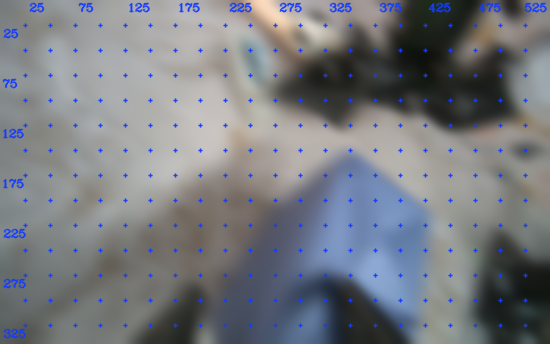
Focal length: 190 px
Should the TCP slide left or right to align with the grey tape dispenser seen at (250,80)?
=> left
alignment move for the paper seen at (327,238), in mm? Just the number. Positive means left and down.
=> [-31, -17]
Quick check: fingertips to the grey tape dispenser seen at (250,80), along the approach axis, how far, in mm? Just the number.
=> 230
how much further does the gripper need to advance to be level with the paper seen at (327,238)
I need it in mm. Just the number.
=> 16
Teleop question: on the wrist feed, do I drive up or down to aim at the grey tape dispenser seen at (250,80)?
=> up
